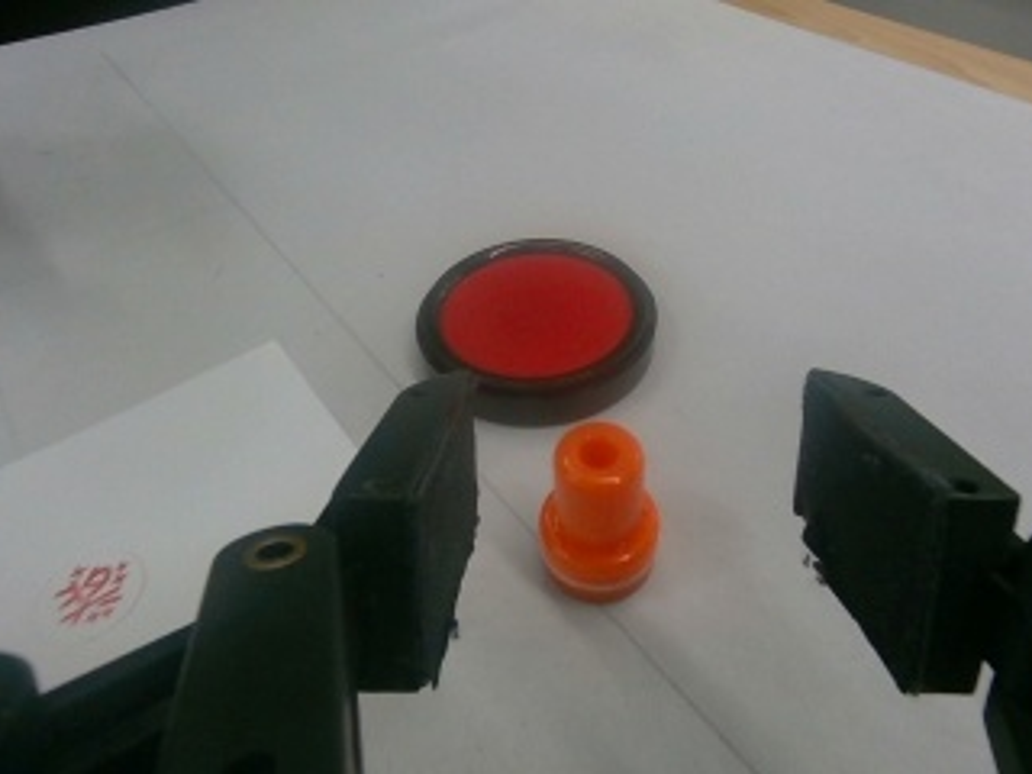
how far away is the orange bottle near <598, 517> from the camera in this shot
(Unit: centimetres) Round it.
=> About 14 cm
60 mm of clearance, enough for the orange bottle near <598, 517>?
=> Yes
